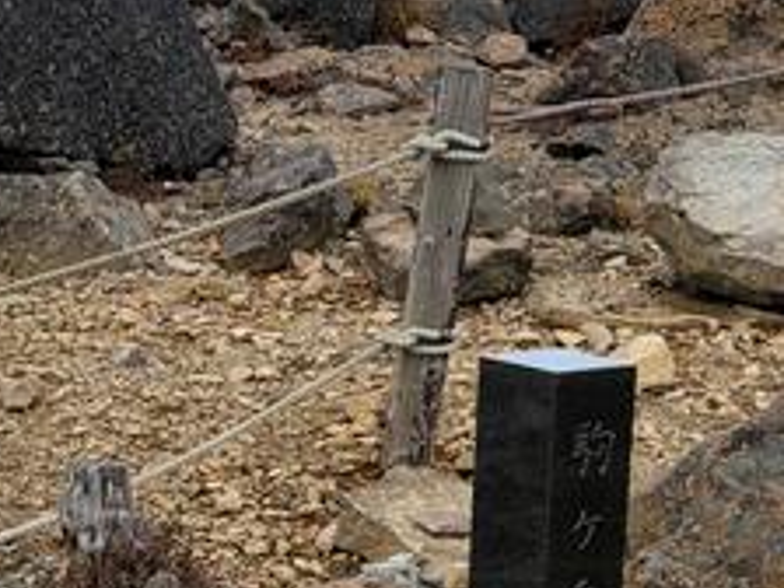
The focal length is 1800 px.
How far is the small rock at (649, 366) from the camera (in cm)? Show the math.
Endpoints: (634, 336), (667, 390)
Physical size ≈ 22.3 cm
Size in pixels = √((667 − 634)² + (390 − 336)²) = 63 px
Distance from the camera = focal length × physical size ÷ size in pixels = 1800 × 22.3 ÷ 63 = 637.1 cm
